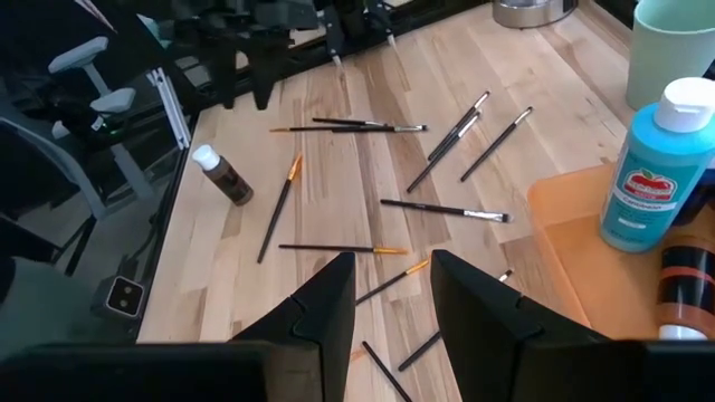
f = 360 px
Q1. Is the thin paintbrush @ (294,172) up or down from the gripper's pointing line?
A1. Down.

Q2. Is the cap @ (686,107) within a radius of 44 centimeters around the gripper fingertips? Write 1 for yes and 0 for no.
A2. 1

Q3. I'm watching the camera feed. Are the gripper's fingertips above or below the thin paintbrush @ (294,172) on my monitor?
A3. Below.

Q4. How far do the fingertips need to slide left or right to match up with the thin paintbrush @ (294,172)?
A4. Left: 11.5 centimeters.

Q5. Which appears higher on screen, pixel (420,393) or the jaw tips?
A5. The jaw tips.

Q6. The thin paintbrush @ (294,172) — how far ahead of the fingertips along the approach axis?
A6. 41.4 centimeters.

